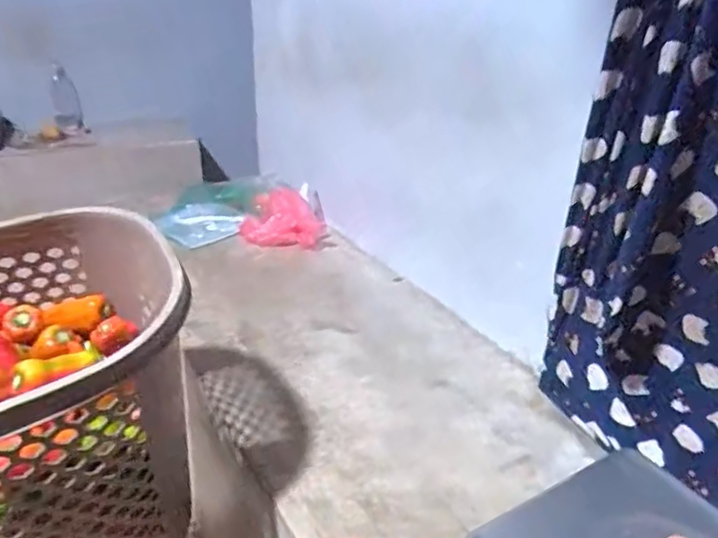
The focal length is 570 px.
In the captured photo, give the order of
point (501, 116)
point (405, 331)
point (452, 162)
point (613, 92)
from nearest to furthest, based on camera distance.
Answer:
point (613, 92) < point (405, 331) < point (501, 116) < point (452, 162)

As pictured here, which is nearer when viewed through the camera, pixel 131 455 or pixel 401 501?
pixel 131 455

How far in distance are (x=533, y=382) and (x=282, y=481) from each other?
390 millimetres

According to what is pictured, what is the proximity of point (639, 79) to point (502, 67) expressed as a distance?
63.7 centimetres

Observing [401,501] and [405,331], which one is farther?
[405,331]

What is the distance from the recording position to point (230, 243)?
1233mm

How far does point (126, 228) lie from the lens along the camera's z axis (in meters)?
0.659

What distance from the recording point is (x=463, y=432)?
2.465 feet

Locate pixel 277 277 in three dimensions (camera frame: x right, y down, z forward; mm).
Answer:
(-158, 16, 1094)

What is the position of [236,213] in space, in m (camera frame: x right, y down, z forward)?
(-0.281, -0.127, 1.301)

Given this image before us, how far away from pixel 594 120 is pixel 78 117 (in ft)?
7.629

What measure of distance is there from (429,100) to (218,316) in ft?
2.261

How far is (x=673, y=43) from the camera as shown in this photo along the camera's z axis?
1.665 ft

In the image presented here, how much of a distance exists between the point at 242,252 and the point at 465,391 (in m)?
0.582

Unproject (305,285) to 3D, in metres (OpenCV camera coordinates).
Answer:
(-0.096, 0.030, 1.024)

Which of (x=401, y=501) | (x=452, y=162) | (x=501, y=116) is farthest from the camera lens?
(x=452, y=162)

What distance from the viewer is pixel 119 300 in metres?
0.722

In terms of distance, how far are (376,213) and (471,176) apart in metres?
0.279

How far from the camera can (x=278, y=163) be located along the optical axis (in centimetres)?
150.2

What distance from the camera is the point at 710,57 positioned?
1.598ft

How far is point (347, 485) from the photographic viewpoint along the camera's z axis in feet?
2.169

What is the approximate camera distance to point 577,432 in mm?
752
